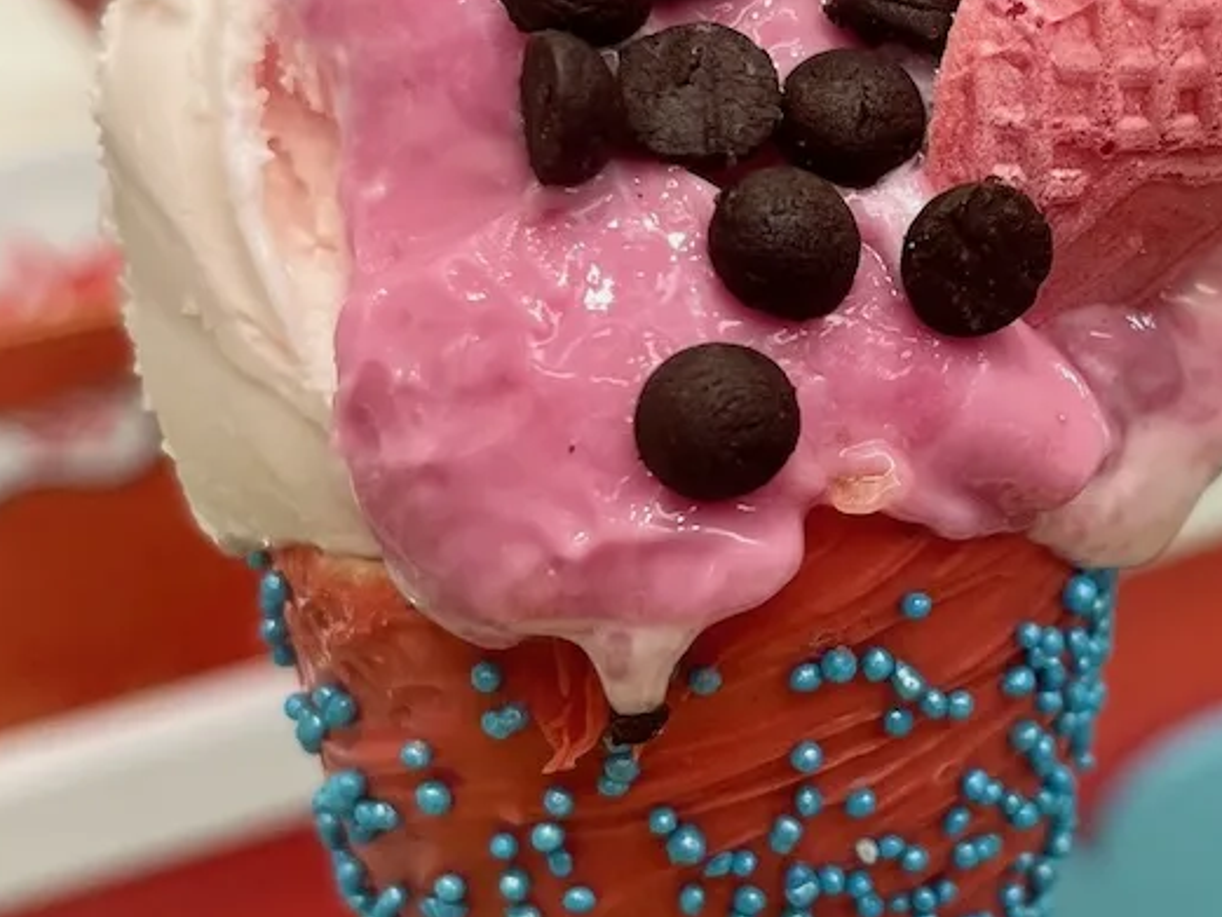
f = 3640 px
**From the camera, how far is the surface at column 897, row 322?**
About 11.5 inches

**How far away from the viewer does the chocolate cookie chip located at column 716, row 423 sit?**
About 11.0 inches

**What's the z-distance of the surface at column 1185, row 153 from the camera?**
About 11.5 inches

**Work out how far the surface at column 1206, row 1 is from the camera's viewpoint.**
About 11.3 inches

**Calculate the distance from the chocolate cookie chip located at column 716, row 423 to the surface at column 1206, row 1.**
About 2.0 inches

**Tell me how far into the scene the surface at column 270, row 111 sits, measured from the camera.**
About 12.1 inches

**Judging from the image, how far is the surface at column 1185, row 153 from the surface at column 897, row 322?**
About 1.1 inches

